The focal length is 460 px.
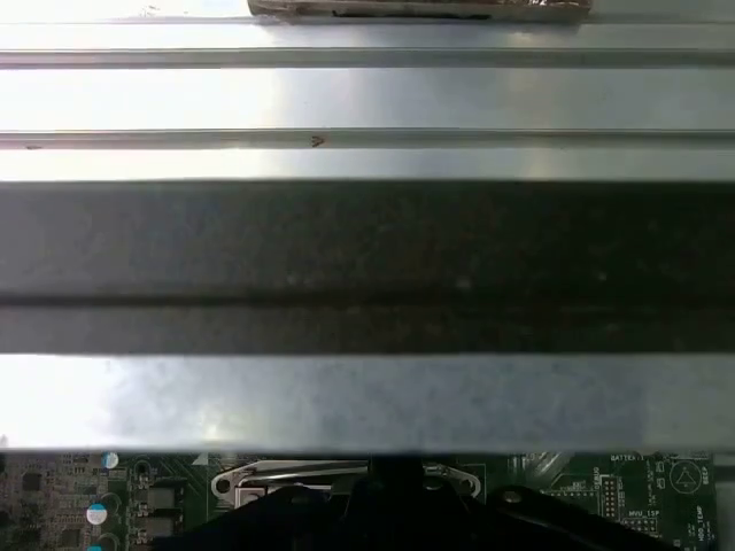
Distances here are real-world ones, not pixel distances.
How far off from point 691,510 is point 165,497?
20.0 centimetres

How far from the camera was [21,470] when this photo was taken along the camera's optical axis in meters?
0.175

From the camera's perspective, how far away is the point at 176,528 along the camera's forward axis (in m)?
0.169

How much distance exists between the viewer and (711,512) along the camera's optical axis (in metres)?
0.174

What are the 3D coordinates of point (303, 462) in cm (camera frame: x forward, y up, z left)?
(17.4, -6.9, 2.3)

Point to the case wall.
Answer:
(368,254)

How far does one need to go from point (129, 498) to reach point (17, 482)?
0.044m

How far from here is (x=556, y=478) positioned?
0.574 ft

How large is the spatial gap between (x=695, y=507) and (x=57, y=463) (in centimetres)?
24.8

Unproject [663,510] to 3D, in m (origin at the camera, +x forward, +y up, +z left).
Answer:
(0.174, -0.089, -0.115)

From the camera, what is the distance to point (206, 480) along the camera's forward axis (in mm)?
175

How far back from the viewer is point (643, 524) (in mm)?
174

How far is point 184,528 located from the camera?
17.3 centimetres

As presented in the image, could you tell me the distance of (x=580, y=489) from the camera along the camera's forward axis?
0.175 meters
